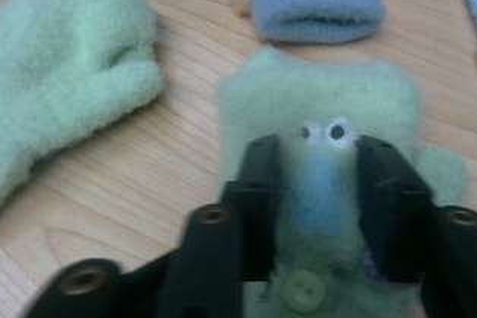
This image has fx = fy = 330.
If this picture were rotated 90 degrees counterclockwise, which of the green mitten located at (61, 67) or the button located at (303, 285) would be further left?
the green mitten

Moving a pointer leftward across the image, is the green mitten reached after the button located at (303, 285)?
yes

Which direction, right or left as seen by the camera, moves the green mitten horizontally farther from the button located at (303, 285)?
left

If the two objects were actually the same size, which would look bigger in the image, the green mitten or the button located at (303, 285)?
the button

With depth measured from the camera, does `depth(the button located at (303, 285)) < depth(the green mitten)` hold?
yes

